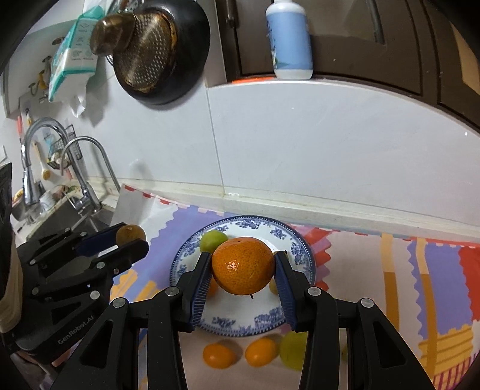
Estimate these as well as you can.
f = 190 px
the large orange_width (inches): 1.5
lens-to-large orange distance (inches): 3.9
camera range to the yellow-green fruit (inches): 5.4
